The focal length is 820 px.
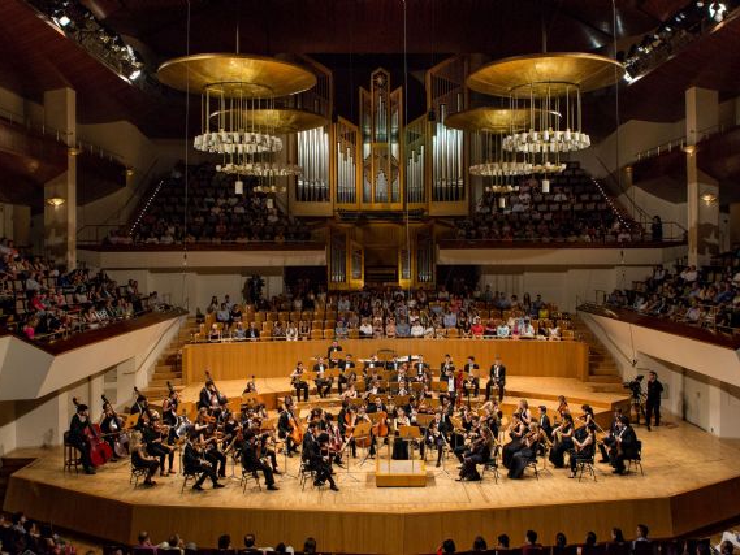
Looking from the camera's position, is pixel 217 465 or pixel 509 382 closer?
pixel 217 465

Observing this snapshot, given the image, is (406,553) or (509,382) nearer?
(406,553)

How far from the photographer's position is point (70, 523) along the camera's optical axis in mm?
10513

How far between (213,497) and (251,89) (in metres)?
5.67

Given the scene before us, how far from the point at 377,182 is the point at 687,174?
25.6 ft

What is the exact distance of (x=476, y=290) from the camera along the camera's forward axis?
812 inches

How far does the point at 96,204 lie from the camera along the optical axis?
2115 centimetres

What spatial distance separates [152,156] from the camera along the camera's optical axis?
23371 mm

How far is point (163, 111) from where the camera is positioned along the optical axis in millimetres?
20866

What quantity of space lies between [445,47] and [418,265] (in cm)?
573

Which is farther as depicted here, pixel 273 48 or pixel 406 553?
pixel 273 48

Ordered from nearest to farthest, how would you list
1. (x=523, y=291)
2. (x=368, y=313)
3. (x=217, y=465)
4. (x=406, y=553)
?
(x=406, y=553), (x=217, y=465), (x=368, y=313), (x=523, y=291)

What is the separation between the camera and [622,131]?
21.6 metres

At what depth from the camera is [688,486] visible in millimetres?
10253

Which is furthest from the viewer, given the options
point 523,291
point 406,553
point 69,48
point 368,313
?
point 523,291

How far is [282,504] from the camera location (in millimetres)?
9774

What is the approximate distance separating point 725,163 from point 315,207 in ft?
33.8

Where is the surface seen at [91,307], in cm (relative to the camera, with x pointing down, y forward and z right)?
(52, 1438, -483)

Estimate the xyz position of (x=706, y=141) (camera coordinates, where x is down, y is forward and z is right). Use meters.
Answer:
(-2.73, 16.31, 6.74)

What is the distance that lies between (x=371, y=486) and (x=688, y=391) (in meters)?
7.22

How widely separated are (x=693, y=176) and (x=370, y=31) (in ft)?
27.5

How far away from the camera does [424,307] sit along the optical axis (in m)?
18.9

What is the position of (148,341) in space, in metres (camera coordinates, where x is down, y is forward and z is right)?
(1.26, 16.39, -4.38)
